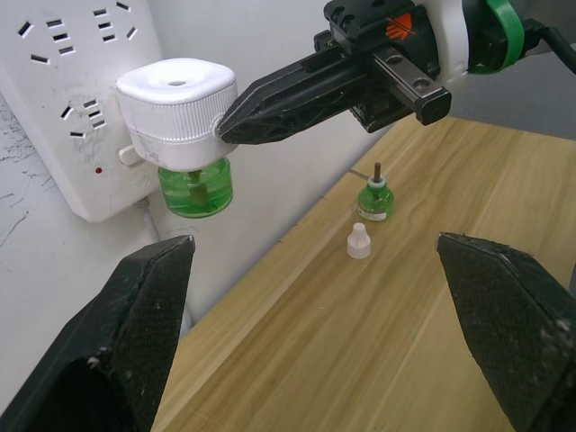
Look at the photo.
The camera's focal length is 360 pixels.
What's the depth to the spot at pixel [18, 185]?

~8.1 inches.

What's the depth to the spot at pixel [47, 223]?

~8.9 inches.

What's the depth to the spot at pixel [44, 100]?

~6.7 inches.

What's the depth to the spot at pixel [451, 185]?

~18.4 inches.

